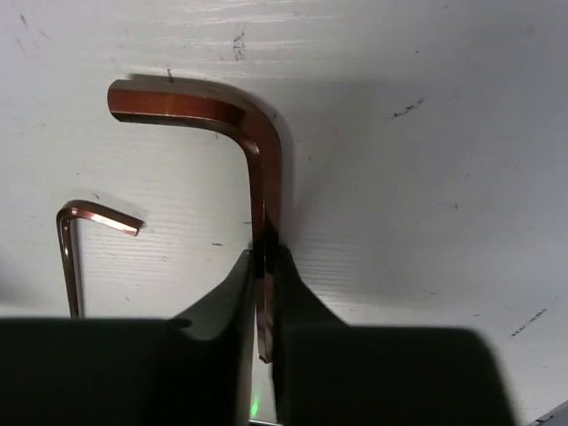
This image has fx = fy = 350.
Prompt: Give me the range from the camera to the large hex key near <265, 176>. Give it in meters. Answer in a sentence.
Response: From where the picture was taken, the large hex key near <265, 176> is about 0.11 meters away.

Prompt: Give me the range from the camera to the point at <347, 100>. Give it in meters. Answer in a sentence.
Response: From where the picture was taken, the point at <347, 100> is about 0.10 meters away.

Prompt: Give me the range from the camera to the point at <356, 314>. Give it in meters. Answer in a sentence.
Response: From where the picture was taken, the point at <356, 314> is about 0.18 meters away.

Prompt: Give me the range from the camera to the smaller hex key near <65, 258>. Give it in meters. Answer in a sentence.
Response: From where the picture was taken, the smaller hex key near <65, 258> is about 0.17 meters away.

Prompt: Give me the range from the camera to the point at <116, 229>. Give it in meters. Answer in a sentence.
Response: From where the picture was taken, the point at <116, 229> is about 0.15 meters away.

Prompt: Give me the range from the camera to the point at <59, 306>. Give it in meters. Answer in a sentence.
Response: From where the picture was taken, the point at <59, 306> is about 0.23 meters away.

